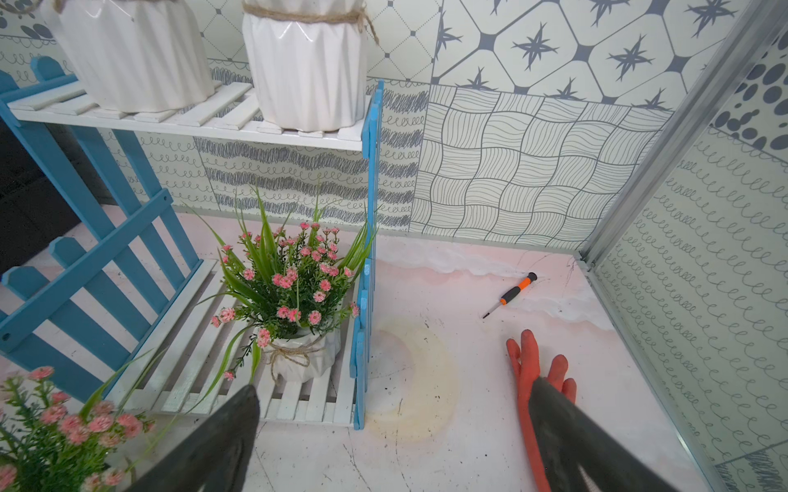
Where's the blue-framed white slatted rack located at column 326, row 400 relative to you, gripper frame, all three ways in centimetres? Round it. Just the number. Positive means right and down and forward.
(-8, 22, 15)
Quick one: lateral offset from the jaws to the orange glove located at column 526, row 370 in centimetres? Round it. Just the number. Use signs: + is right.
17
Still short of the orange glove located at column 526, row 370 after the jaws advance 11 cm straight ahead? (Y/N)
Y
